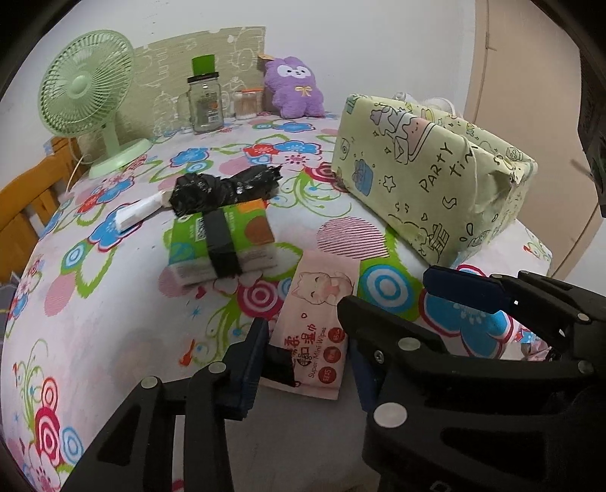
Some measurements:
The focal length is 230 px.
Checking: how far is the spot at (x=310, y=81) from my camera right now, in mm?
459 millimeters
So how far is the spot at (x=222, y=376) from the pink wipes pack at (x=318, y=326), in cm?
6 centimeters
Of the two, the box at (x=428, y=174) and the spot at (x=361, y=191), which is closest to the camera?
The box at (x=428, y=174)
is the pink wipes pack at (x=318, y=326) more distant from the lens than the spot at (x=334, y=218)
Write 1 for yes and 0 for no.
0
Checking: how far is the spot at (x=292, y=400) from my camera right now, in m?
0.10 meters
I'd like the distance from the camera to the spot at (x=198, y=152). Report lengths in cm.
32 centimeters
